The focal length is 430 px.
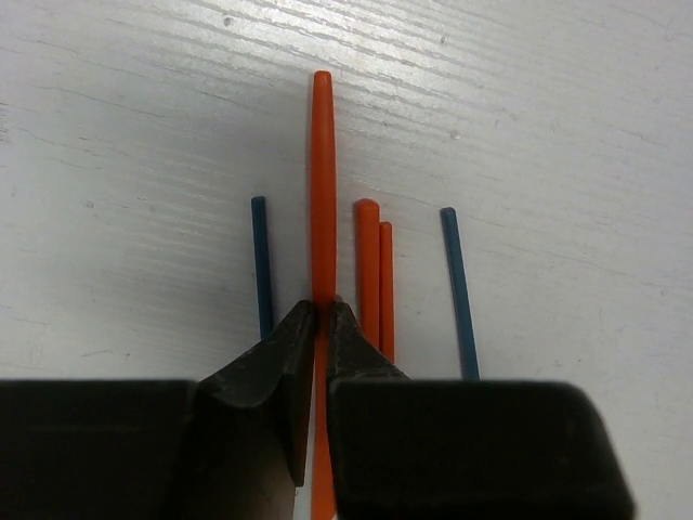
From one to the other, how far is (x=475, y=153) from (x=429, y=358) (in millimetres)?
77

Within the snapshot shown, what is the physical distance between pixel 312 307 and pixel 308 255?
0.019m

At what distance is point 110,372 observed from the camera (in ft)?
0.499

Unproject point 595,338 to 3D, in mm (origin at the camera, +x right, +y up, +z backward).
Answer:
(103, -30, -169)

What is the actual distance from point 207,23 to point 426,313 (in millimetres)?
116

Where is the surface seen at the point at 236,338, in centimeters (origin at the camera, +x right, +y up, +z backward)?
(-3.6, -2.7, -15.2)

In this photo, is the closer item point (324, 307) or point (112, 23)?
point (112, 23)

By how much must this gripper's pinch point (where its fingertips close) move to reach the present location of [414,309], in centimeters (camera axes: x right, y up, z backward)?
(3.3, 0.0, -0.6)

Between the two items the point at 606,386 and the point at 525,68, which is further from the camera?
the point at 606,386

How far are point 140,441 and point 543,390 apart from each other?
0.105ft

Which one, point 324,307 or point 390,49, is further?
point 324,307

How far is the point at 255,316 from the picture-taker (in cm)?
15.0

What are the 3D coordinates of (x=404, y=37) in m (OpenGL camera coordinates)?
(0.019, 0.065, -0.122)

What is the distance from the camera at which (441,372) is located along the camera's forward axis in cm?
16.7

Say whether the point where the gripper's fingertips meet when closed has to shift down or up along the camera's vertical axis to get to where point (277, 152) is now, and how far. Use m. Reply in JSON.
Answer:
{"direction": "up", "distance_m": 0.051}

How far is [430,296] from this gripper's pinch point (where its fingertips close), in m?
0.039

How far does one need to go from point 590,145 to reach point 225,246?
0.409 ft

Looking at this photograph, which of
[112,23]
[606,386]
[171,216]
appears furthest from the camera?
[606,386]

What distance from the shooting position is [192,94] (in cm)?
12.1

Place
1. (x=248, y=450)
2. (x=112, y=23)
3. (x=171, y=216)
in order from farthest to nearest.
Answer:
(x=171, y=216), (x=112, y=23), (x=248, y=450)

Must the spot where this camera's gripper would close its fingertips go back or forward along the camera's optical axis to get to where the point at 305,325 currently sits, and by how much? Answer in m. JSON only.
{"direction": "back", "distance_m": 0.031}

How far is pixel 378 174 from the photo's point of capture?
0.136 m

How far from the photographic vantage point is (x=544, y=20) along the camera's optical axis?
124mm

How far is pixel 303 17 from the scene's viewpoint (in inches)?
4.61

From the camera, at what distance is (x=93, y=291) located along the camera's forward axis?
14.0cm

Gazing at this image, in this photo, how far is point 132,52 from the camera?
116 millimetres
